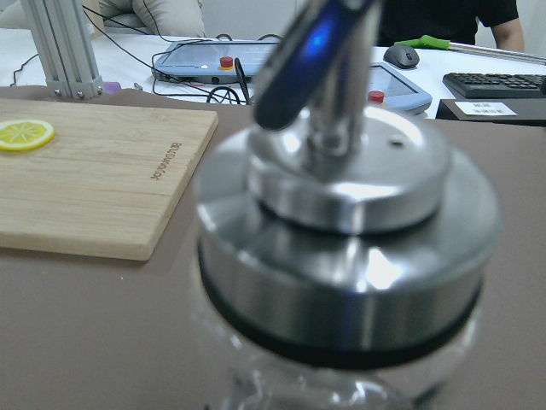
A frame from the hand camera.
**Question:** Work out how far the surface at (121, 20) is from the camera's viewpoint.
**Answer:** Around 144.1 centimetres

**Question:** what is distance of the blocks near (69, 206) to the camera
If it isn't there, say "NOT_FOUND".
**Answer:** NOT_FOUND

**Question:** How far away from the viewer does the cap near (345, 231) sit? If it isn't there, say "NOT_FOUND".
**Answer:** Around 13.0 centimetres

**Question:** Which is the closer of the two, the surface at (145, 178) or the surface at (524, 76)?
**Answer:** The surface at (145, 178)

